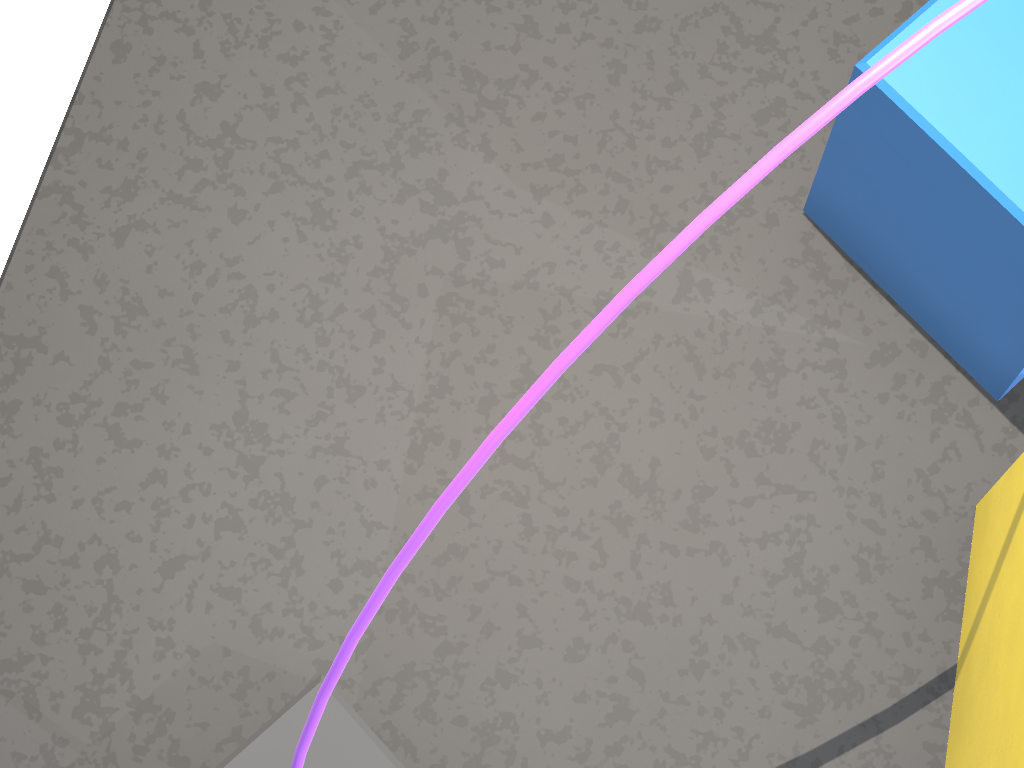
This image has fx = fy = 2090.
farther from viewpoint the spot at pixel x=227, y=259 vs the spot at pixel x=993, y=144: The spot at pixel x=227, y=259
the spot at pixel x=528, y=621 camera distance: 65.0 cm
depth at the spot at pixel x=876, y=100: 58.8 cm
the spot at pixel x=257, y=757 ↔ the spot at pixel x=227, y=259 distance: 16.9 cm
